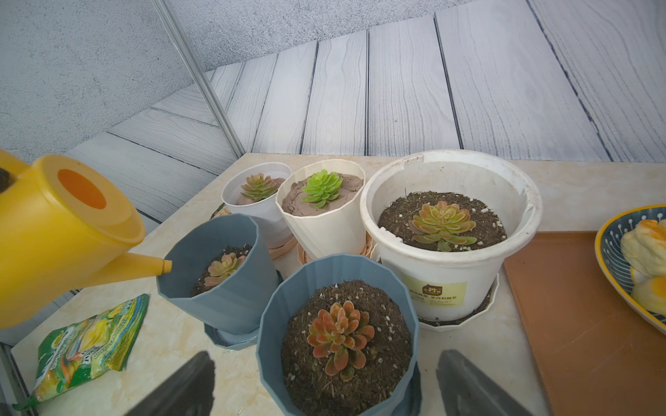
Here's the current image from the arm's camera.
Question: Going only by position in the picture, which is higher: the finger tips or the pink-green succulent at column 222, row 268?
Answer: The pink-green succulent at column 222, row 268 is higher in the picture.

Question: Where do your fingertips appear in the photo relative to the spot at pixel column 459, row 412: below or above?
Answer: The fingertips appear above the spot at pixel column 459, row 412 in the photo.

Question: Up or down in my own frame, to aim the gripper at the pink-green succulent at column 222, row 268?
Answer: The gripper should go down.

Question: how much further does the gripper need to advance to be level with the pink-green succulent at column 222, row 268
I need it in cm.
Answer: Something like 19.6 cm.

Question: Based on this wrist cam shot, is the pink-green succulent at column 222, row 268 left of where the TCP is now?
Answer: yes

